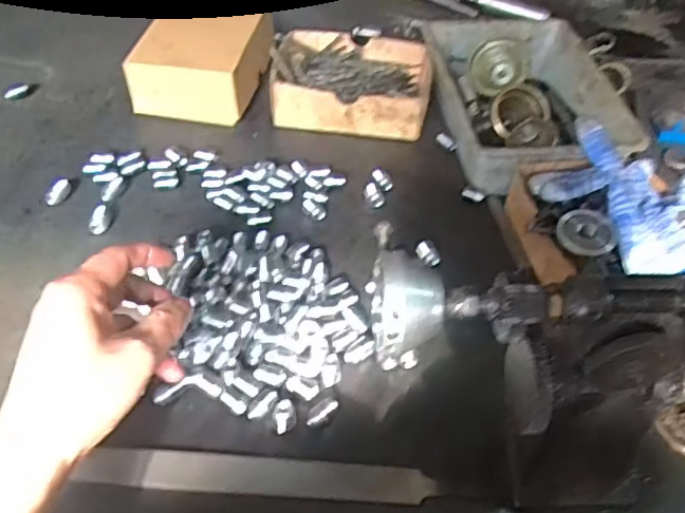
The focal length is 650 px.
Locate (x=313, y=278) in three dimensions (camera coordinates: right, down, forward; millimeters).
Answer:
(-24, 18, 538)

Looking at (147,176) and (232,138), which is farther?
(232,138)

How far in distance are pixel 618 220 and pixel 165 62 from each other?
0.474 meters

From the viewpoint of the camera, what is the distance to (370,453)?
1.446ft

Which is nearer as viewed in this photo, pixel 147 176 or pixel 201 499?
pixel 201 499

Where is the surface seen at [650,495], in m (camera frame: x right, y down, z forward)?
(0.205, 0.160, 0.432)

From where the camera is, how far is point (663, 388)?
1.223ft

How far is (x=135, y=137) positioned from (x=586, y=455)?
0.534 metres

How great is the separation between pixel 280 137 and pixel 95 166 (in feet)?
0.630

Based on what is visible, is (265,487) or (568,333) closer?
(568,333)

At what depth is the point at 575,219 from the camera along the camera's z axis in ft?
1.776

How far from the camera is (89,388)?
30.0 centimetres

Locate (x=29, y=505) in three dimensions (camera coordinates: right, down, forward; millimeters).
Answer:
(-135, 107, 278)

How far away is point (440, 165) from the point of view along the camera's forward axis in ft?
2.299

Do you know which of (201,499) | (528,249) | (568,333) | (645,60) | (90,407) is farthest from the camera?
(645,60)

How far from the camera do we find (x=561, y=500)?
1.411 ft

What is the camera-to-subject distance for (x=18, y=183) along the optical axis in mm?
636

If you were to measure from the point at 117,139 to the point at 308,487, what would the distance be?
1.440ft

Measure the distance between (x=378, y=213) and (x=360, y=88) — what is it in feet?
0.571

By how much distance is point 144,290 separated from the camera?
38.3 centimetres

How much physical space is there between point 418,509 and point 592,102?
18.82 inches

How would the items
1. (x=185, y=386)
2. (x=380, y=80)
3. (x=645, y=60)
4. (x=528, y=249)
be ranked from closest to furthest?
1. (x=185, y=386)
2. (x=528, y=249)
3. (x=380, y=80)
4. (x=645, y=60)

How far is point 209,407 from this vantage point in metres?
0.459
